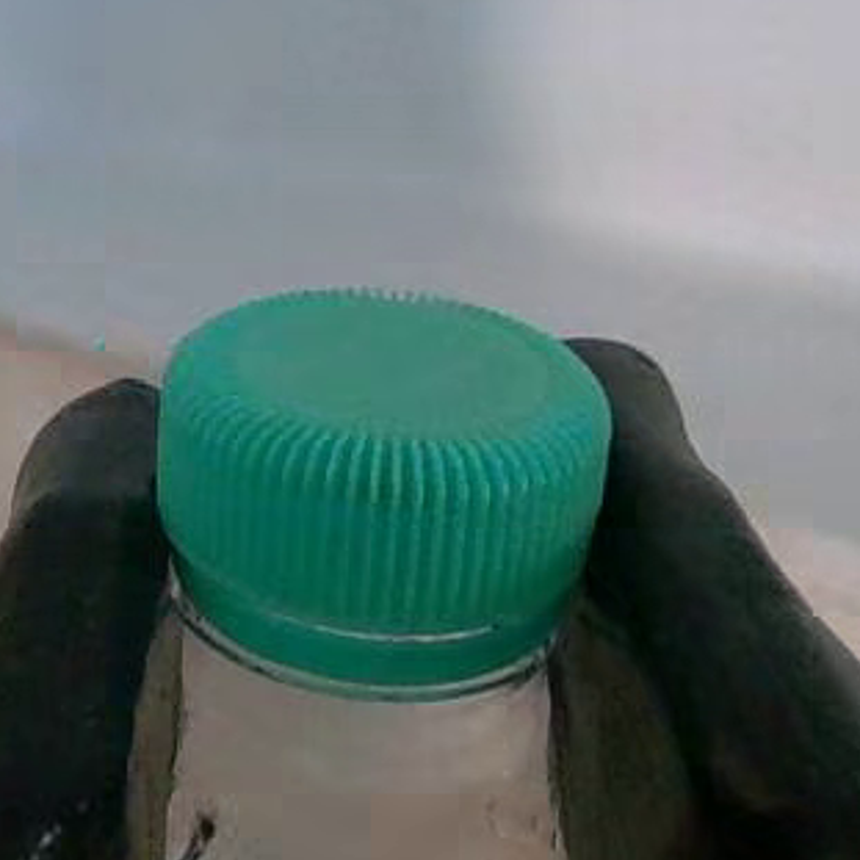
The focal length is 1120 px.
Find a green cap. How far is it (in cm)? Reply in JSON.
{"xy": [382, 463], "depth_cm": 6.6}
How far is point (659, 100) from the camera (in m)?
0.160
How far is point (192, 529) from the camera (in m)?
0.072
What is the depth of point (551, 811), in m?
0.080
